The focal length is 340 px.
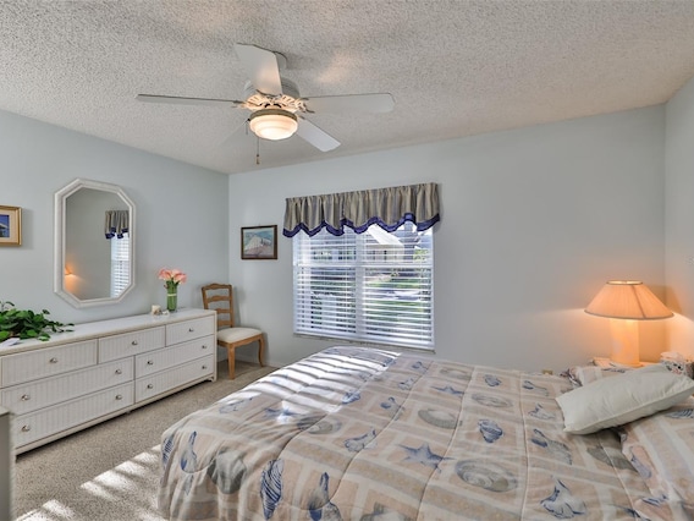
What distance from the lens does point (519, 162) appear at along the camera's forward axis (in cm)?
304

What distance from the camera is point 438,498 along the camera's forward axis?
107 cm

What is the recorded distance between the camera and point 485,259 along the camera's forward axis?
3.18 m

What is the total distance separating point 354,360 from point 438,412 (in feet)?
2.78

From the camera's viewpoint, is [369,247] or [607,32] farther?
[369,247]

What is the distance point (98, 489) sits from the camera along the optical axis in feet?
6.45

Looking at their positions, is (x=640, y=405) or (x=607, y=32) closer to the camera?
(x=640, y=405)

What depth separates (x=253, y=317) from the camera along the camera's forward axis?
14.4ft

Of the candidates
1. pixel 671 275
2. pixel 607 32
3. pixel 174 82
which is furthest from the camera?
pixel 671 275

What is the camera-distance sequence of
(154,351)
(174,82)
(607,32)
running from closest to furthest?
1. (607,32)
2. (174,82)
3. (154,351)

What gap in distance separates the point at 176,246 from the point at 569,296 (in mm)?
3975

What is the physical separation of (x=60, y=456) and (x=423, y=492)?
2562 millimetres

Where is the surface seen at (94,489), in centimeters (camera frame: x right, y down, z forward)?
(-148, 134, 197)

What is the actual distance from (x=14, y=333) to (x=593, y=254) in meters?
4.44

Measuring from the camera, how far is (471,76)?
2.17 metres

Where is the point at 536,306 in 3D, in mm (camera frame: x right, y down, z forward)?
(1642, 397, 2999)

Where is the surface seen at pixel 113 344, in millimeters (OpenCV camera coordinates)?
(-1915, 684, 2750)

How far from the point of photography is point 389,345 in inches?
143

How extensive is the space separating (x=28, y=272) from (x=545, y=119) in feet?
14.4

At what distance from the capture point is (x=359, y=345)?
376cm

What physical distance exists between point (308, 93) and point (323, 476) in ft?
7.25

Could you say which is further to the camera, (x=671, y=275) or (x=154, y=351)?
(x=154, y=351)

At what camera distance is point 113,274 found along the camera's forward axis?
10.8 feet
